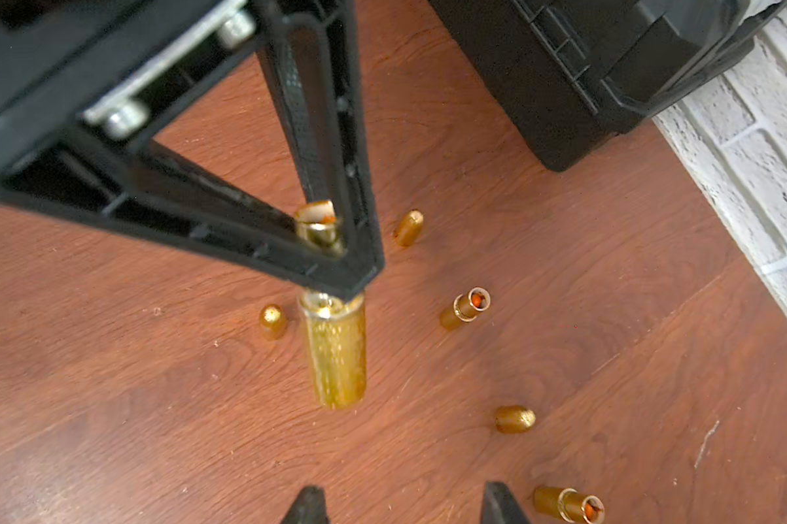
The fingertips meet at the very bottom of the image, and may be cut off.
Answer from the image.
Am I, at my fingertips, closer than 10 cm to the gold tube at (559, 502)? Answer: No.
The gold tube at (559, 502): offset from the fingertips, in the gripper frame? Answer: Right: 10.0 cm, down: 18.6 cm, forward: 14.3 cm.
